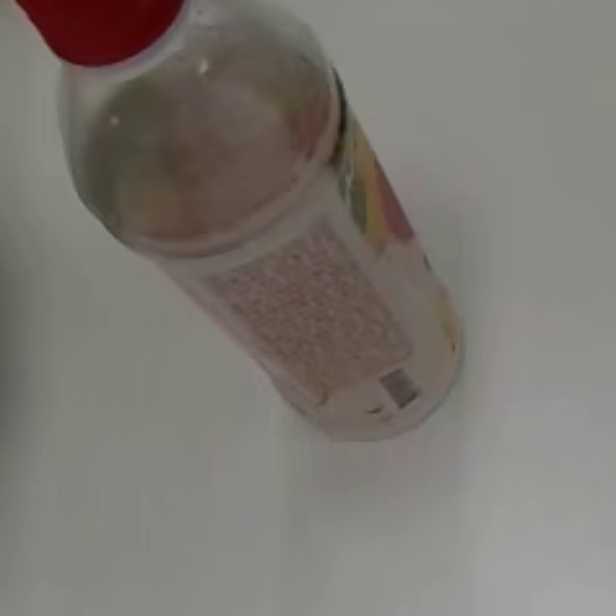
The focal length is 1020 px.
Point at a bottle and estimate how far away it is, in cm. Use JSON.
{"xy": [230, 144], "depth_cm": 22.0}
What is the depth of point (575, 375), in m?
0.362
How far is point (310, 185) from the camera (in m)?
0.239
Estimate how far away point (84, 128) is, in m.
0.217
